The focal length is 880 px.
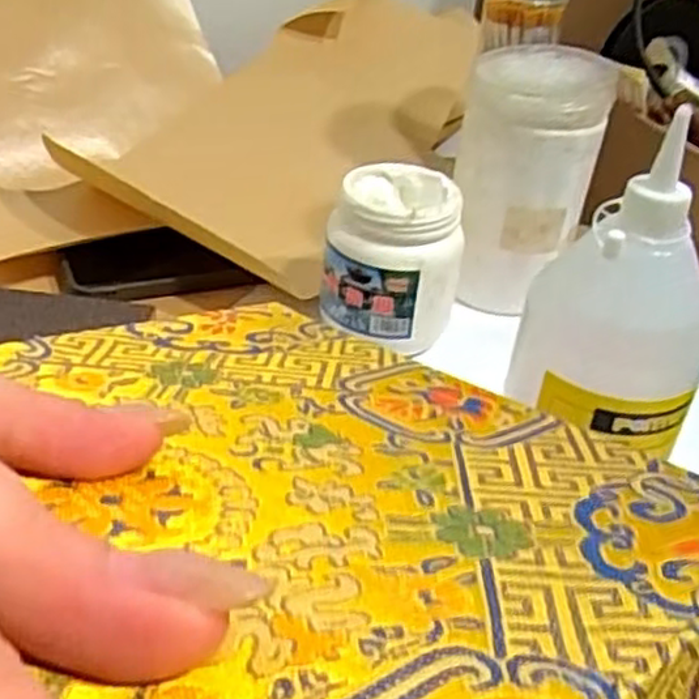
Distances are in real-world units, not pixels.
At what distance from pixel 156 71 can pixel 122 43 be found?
31mm

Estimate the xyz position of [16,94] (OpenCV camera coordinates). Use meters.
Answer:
(-0.235, -0.180, 0.617)

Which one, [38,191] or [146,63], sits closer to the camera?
[38,191]

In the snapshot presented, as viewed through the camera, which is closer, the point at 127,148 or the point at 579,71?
the point at 579,71

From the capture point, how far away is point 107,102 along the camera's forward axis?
0.642m

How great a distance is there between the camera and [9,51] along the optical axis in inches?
24.17

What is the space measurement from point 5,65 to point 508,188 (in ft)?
1.195

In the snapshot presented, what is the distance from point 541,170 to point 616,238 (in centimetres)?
19.4

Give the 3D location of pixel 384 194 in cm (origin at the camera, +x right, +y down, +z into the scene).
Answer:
(2.1, -9.1, 51.5)

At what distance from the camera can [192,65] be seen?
0.675m

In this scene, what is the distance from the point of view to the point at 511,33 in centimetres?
57.5

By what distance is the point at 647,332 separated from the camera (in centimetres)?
34.2

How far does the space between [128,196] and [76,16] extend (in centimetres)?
19.1

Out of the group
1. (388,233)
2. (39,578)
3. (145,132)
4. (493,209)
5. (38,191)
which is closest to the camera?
(39,578)

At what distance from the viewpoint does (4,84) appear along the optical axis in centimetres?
61.4

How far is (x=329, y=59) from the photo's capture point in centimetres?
70.0

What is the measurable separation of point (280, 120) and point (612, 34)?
25.5 centimetres

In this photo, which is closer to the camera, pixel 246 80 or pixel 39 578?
pixel 39 578

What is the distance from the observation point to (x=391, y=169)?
50.6 centimetres

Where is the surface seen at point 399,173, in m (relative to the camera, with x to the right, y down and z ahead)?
(0.029, -0.102, 0.508)

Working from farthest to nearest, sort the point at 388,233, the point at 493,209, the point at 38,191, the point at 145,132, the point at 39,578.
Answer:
the point at 145,132
the point at 38,191
the point at 493,209
the point at 388,233
the point at 39,578

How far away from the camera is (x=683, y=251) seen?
0.329 meters
